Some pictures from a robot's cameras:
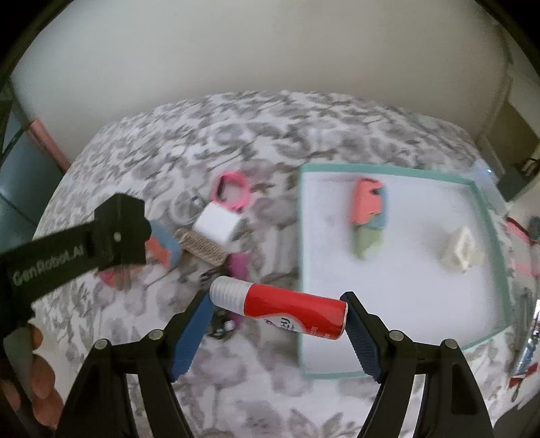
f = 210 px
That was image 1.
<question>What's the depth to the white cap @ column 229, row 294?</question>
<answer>Around 103 millimeters.</answer>
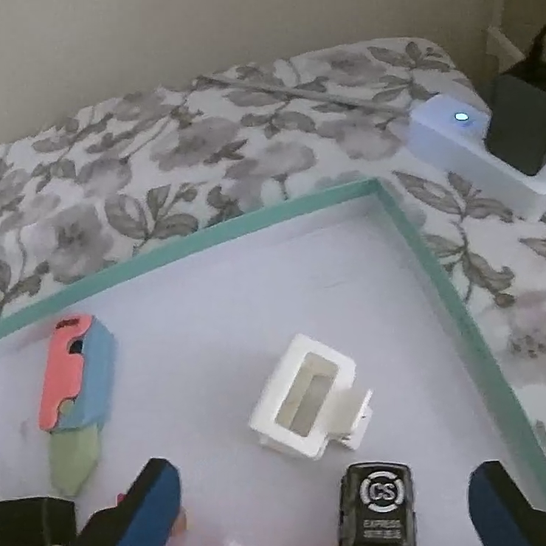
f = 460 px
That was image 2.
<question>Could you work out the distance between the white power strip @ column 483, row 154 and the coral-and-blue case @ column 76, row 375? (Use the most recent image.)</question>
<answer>Roughly 284 millimeters.</answer>
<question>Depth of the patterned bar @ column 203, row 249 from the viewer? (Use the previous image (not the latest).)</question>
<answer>Close to 225 millimeters.</answer>
